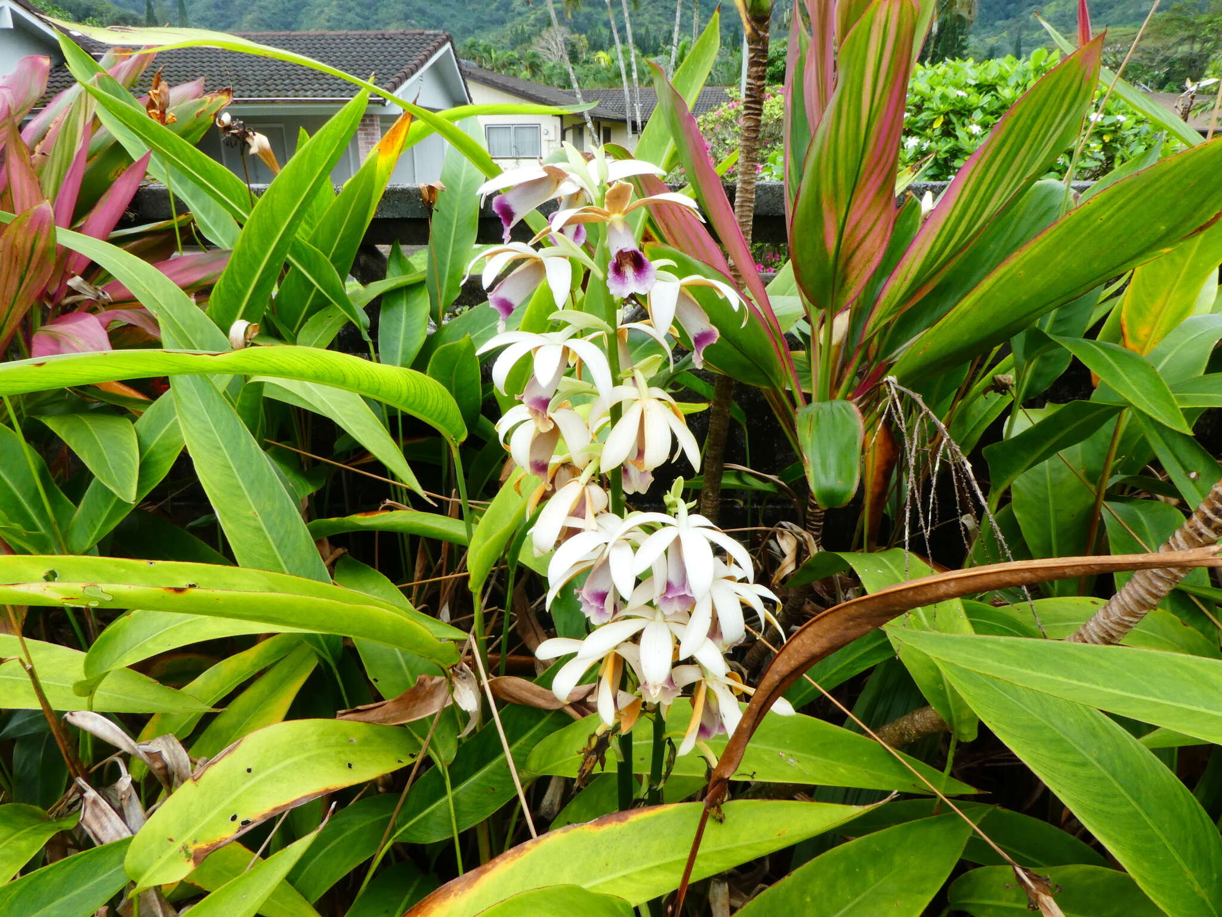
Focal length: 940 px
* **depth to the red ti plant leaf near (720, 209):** 34.1 inches
